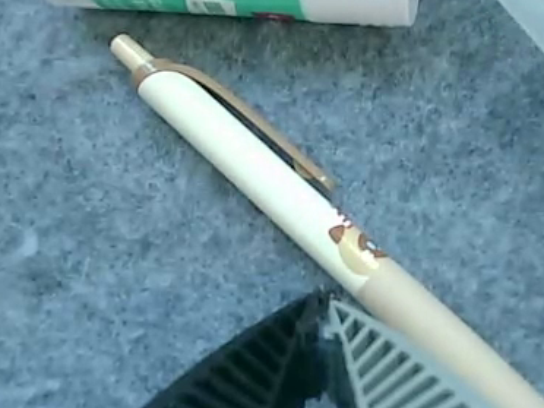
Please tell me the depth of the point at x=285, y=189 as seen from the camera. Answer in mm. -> 136 mm
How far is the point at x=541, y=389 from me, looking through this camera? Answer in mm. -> 124 mm
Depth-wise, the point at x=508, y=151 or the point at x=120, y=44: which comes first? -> the point at x=508, y=151
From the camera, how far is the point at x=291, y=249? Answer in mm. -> 142 mm
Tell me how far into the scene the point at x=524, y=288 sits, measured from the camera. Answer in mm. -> 126 mm
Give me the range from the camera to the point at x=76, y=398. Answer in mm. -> 156 mm
